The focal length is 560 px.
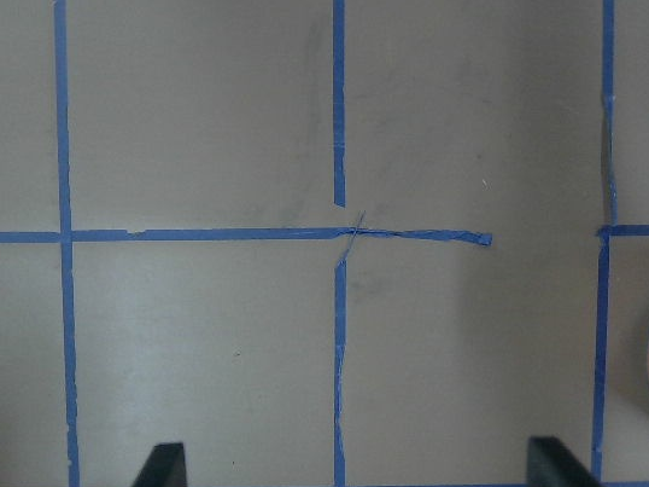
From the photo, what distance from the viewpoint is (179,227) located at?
496 millimetres

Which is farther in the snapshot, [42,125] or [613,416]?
[613,416]

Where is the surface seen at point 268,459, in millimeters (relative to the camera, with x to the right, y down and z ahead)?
(-52, 199, 512)

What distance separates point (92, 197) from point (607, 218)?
0.46m

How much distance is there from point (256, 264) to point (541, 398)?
28.8 centimetres

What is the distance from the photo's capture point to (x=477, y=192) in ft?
1.66

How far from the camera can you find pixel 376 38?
1.617 feet

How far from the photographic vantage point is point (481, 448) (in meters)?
0.52

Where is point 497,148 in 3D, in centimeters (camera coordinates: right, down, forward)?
(15.3, -8.5, 50.3)

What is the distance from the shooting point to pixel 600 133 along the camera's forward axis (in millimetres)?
505

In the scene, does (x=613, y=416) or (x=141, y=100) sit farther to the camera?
(x=613, y=416)

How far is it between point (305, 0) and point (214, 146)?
14.9cm

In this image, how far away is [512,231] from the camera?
1.666 feet

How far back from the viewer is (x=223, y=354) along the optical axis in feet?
1.66

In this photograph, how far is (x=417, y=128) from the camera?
0.50m

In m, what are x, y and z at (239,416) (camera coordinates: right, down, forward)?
(-0.078, 0.158, 0.508)

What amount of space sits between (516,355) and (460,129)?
8.30 inches

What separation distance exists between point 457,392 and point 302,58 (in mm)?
330

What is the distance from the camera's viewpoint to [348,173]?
0.50m

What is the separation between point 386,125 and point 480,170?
0.09m
